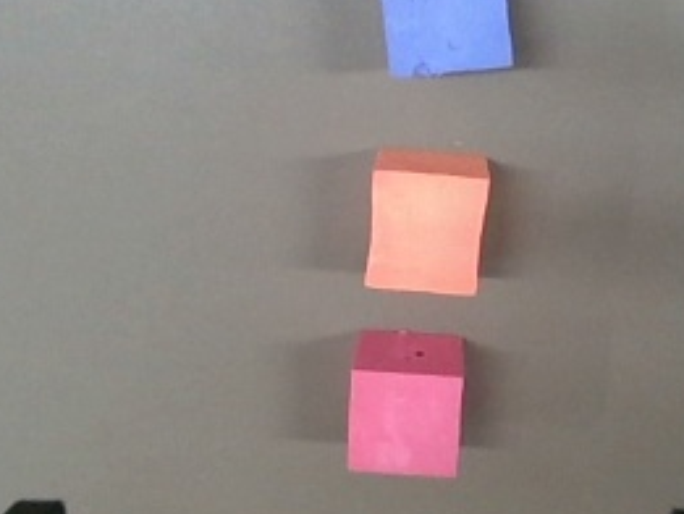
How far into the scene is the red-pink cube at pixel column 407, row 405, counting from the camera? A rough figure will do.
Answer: It's 0.55 metres away.
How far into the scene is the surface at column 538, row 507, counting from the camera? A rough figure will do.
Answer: It's 0.63 metres away.
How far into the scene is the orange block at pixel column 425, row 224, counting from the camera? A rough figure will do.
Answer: It's 0.52 metres away.
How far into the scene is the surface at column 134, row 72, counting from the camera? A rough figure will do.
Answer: It's 0.57 metres away.
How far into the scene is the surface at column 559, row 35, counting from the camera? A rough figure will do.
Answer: It's 0.54 metres away.
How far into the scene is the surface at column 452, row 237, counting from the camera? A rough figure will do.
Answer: It's 0.52 metres away.
